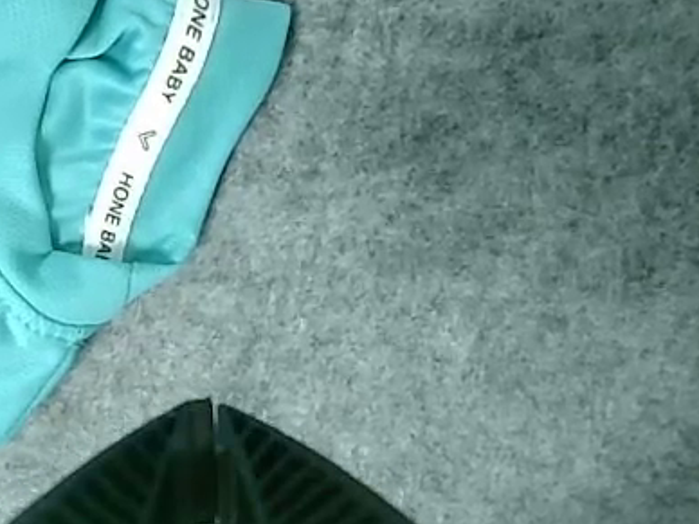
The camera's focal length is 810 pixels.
[INFO] point column 431, row 510 camera depth (centimeters): 22.1
[INFO] camera-to-point column 483, row 42 distance (centimeters): 19.8
[INFO] camera-nearest of point column 197, row 478 and point column 321, row 67: point column 197, row 478
[INFO] point column 197, row 478 to point column 321, row 67 dist (centimeters): 11.3
